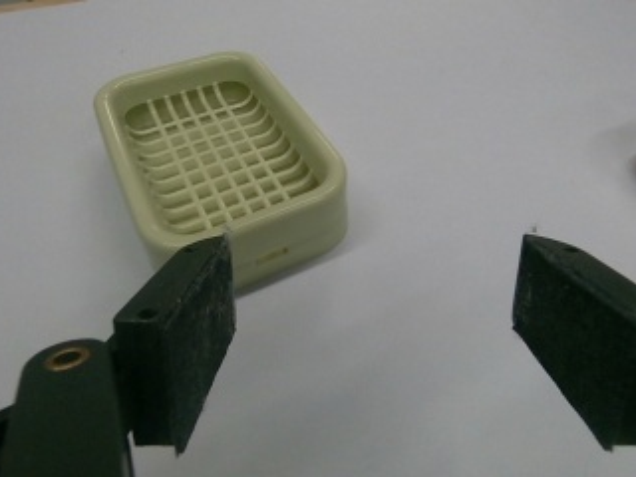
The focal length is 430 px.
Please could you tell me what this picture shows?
It shows a gripper's view of a light surface, with its two dark fingers in the foreground and a rounded rectangular pale green dish with a grid inside at the upper left.
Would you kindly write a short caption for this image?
A pale green slatted dish rests on a whitish surface beyond the dark jaws of a gripper.
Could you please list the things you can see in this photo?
A pale green plastic dish with a slatted grid, a plain whitish surface, two dark gripper fingers, and part of a dark object at the right edge.
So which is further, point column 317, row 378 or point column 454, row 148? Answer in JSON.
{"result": "point column 454, row 148"}
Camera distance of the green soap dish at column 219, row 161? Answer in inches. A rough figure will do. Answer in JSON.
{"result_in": 8}
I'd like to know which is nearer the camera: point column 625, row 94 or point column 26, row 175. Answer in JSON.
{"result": "point column 26, row 175"}
